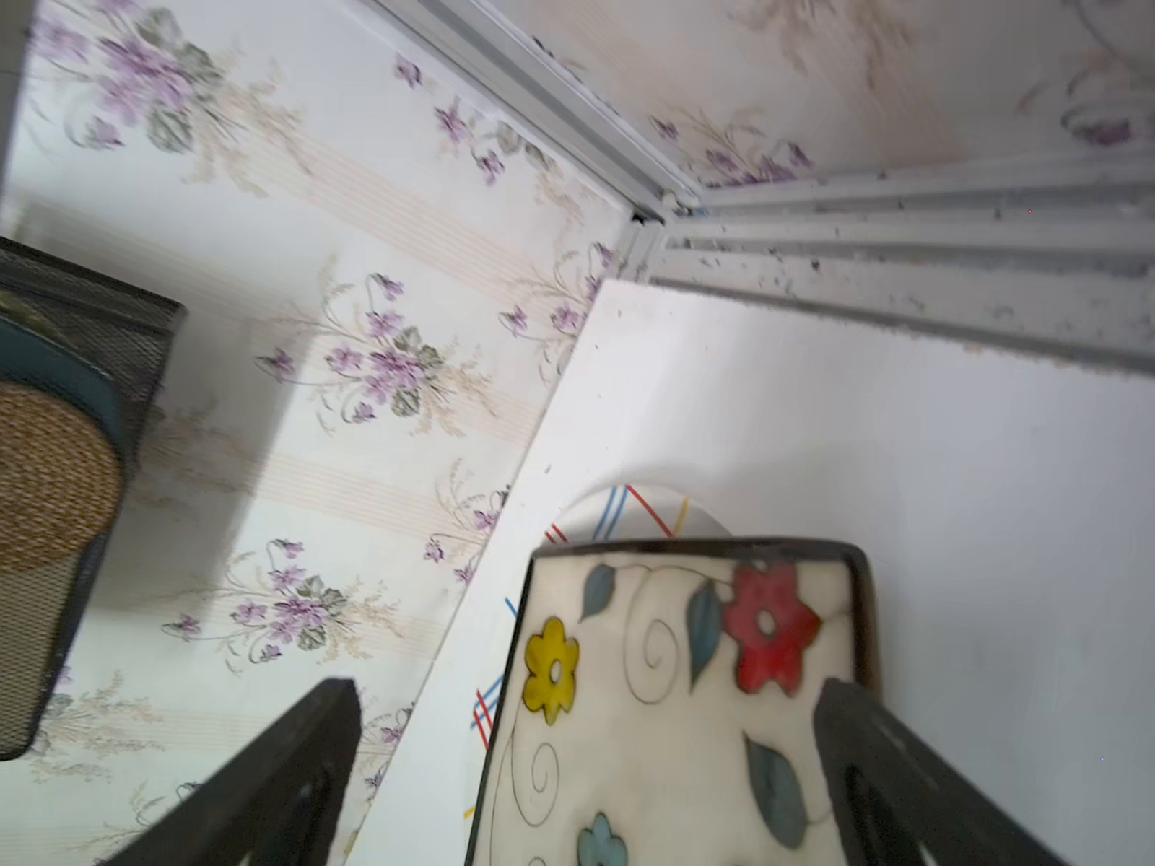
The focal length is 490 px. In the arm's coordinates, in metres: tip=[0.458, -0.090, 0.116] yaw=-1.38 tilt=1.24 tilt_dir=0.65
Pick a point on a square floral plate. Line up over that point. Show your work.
Square floral plate: at (676, 676)
Going straight down, the gripper lands at: (871, 724)
Offset right in the image ≈ -0.061 m
Offset up in the image ≈ 0.017 m
Image right, in the arm's axes = (cos(yaw), sin(yaw)) = (cos(-1.38), sin(-1.38)) = (0.190, -0.982)
Image up, in the arm's axes = (-sin(yaw), cos(yaw)) = (0.982, 0.190)
Move = offset right × image right + offset up × image up = -0.061 × (0.190, -0.982) + 0.017 × (0.982, 0.190) = (0.005, 0.063) m
Goal = tip + move = (0.458, -0.090) + (0.005, 0.063) = (0.463, -0.027) m
Distance to move = √(0.005² + 0.063²) = 0.063 m
Lined up to begin with (within 0.02 m)? 0.063 ≥ 0.02, so no
